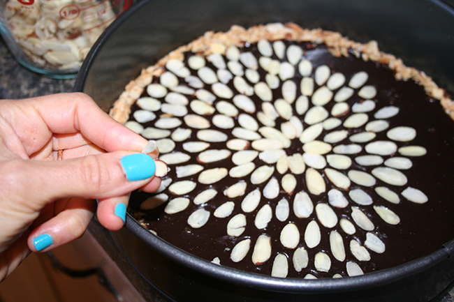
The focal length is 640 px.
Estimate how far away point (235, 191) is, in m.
0.344
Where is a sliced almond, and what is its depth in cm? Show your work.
Pixel: (390, 176)
Opposite edges: (372, 170), (406, 181)
Span in pixels = √((406 - 372)² + (181 - 170)²) = 36 px
True span ≈ 2.0 cm
Distance = focal length × true span / span in pixels = 640 × 2.0 / 36 = 35.6 cm
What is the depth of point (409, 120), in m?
0.383
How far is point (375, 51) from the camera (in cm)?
42.7
